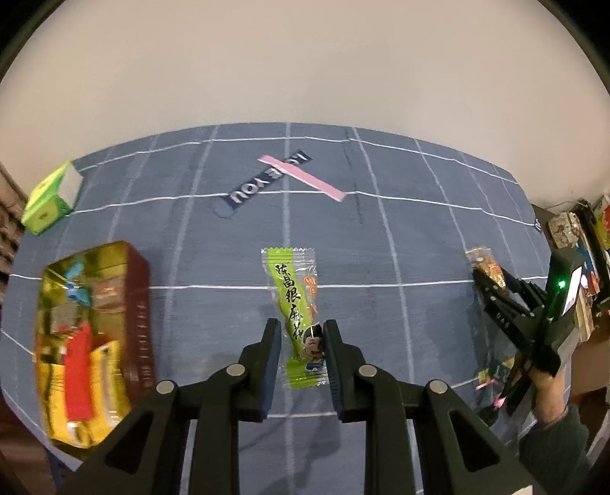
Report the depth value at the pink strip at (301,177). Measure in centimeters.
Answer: approximately 30.0 centimeters
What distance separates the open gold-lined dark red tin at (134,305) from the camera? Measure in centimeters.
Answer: approximately 17.9 centimeters
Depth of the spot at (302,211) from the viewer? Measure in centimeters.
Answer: approximately 27.5 centimeters
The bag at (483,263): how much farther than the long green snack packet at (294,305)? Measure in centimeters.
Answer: approximately 12.4 centimeters
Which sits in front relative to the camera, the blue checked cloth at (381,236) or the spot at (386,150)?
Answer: the blue checked cloth at (381,236)
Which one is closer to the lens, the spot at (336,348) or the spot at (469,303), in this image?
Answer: the spot at (336,348)
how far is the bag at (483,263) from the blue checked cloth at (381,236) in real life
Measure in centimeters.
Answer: approximately 15.6 centimeters
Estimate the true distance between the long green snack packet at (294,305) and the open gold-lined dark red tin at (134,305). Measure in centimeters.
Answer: approximately 16.5 centimeters
